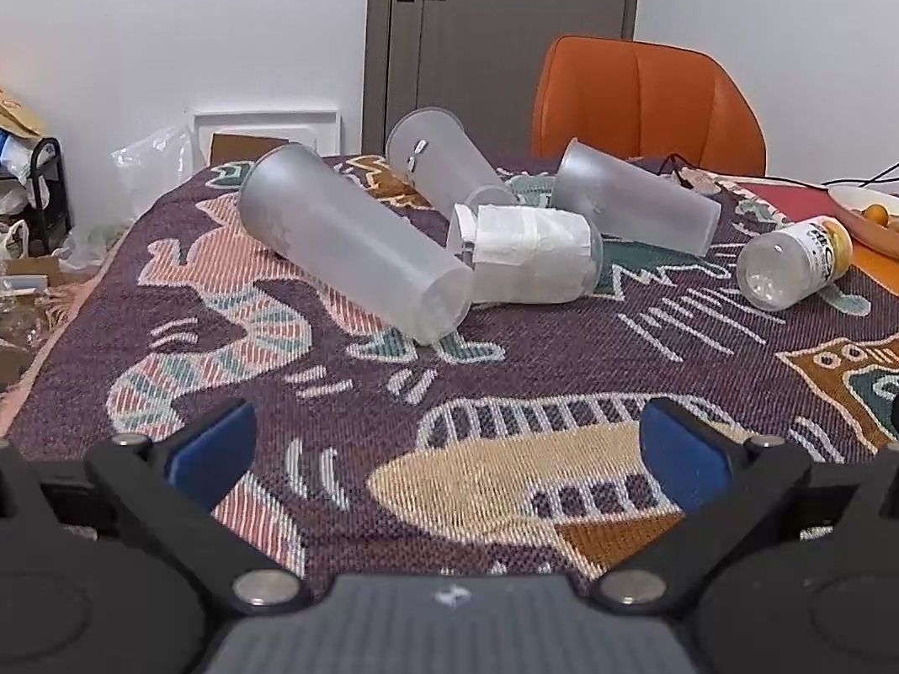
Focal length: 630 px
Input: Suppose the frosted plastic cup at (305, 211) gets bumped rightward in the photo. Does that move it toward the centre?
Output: yes
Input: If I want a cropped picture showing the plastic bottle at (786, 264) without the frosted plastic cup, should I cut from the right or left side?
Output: left
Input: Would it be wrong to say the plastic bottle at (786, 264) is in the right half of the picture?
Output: no
